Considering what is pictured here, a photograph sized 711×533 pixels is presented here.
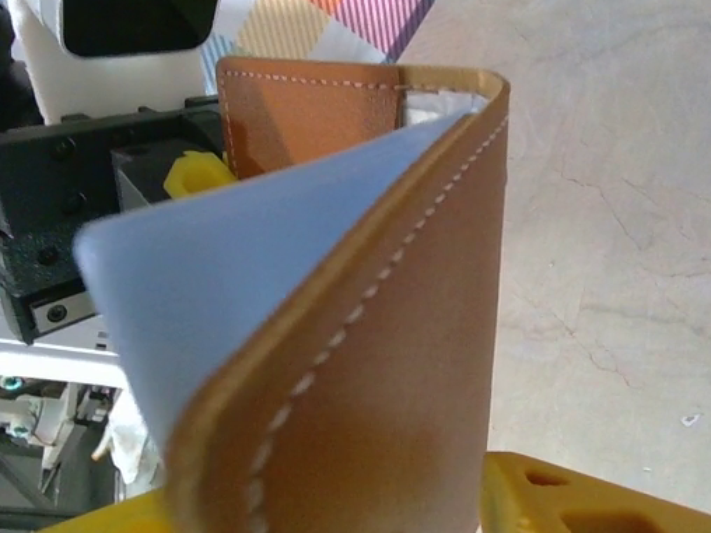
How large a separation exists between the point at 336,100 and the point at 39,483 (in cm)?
412.1

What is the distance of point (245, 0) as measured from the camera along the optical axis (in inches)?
25.14

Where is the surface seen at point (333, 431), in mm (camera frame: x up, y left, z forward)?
(-20, 3, 65)

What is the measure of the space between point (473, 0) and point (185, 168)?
1.725 feet

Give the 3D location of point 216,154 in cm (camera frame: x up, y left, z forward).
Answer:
(3.1, 3.9, 15.5)

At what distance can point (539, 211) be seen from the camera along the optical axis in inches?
16.03

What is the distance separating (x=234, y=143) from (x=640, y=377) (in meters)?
0.271

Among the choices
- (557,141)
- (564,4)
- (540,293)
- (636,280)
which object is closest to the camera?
(636,280)

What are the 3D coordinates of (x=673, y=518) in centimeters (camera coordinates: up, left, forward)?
(-3.1, -3.9, 6.6)

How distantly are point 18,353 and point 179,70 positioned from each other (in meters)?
0.342

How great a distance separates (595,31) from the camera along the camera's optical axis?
421 millimetres

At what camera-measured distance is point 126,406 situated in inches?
36.45

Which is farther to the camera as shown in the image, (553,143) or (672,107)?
(553,143)

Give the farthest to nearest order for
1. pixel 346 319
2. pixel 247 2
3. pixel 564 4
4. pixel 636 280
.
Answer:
1. pixel 247 2
2. pixel 564 4
3. pixel 636 280
4. pixel 346 319

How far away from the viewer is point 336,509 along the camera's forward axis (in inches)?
2.73

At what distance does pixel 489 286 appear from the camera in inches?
3.93

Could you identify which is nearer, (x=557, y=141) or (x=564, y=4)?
(x=557, y=141)

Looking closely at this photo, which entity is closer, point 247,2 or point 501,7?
point 501,7

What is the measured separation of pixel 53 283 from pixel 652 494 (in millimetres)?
295

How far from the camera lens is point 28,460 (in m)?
3.470

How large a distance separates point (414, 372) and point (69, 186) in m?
0.114

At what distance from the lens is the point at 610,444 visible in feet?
1.010

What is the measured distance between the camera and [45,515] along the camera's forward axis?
3183 millimetres
